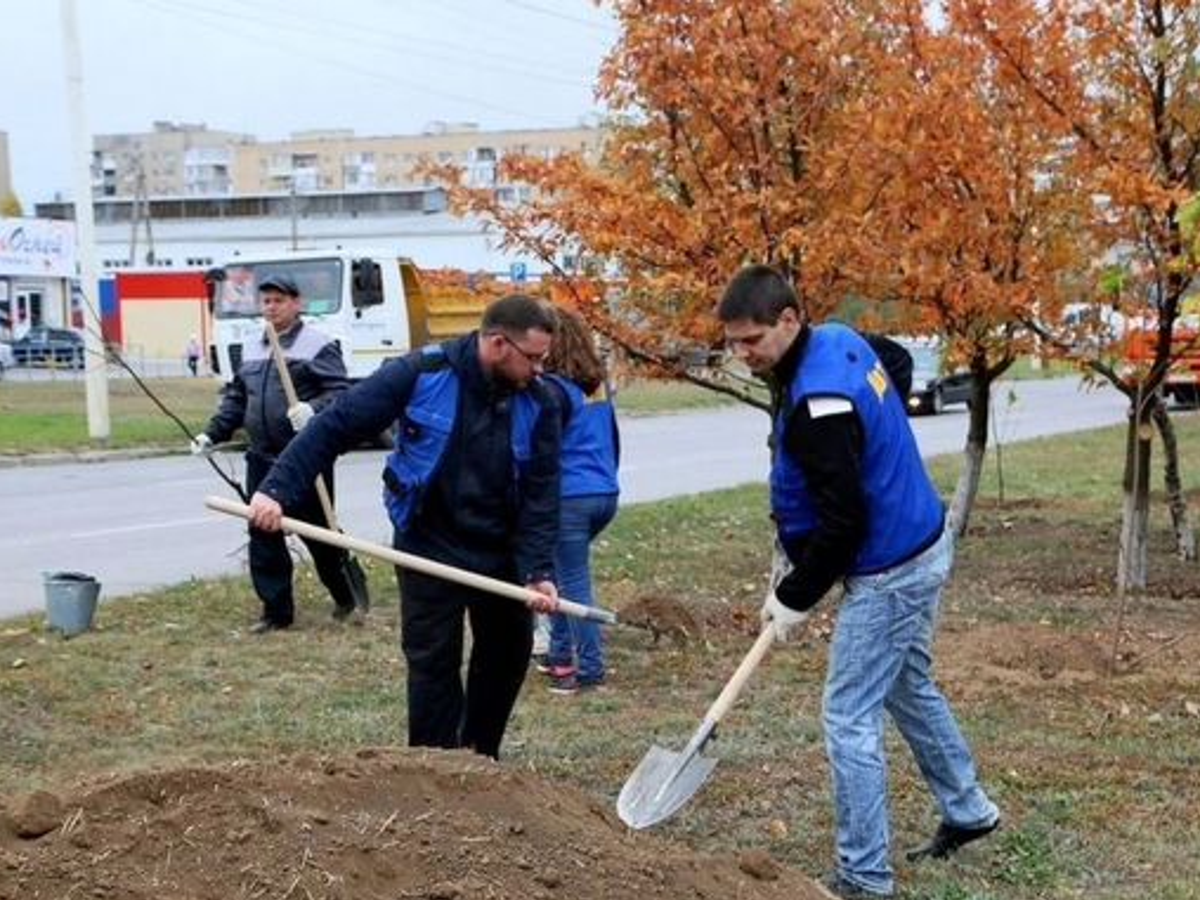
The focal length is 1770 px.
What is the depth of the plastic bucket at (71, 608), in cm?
933.6
